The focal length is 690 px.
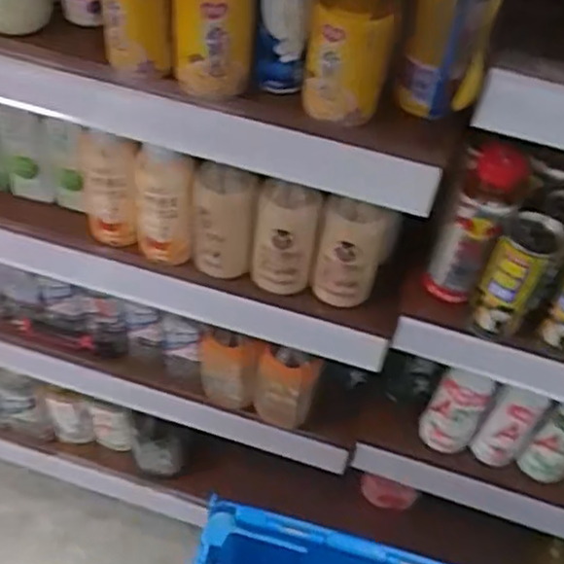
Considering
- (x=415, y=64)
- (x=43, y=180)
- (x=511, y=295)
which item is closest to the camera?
(x=415, y=64)

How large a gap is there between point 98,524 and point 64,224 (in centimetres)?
65.4

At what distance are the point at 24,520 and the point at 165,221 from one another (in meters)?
0.798

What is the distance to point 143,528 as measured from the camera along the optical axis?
1.217 meters

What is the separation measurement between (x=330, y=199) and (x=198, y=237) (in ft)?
0.512

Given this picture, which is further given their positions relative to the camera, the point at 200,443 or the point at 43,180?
the point at 200,443

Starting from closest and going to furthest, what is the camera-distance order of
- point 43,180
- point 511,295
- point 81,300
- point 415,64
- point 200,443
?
1. point 415,64
2. point 511,295
3. point 43,180
4. point 81,300
5. point 200,443

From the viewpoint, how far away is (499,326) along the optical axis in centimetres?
67.3

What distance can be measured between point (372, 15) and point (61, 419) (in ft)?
2.941

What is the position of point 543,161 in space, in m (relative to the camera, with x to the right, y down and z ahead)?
(0.244, -0.112, 0.641)

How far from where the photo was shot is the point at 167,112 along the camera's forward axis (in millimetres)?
578

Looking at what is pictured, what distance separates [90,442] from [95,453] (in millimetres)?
24

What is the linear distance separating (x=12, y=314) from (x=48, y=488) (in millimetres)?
389

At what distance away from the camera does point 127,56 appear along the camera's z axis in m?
0.589

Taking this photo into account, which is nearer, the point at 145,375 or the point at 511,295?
the point at 511,295

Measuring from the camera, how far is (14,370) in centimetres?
104.3

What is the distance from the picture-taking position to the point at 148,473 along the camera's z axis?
117.3 cm

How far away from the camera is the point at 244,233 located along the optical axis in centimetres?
71.0

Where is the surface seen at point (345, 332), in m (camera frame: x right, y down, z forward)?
(0.069, 0.054, 0.747)

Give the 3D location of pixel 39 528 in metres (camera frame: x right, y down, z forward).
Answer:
(-0.435, 0.441, 1.246)

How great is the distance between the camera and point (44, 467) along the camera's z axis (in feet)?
4.060

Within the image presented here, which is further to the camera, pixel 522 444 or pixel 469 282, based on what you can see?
pixel 522 444

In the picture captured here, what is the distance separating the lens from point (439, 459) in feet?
3.024
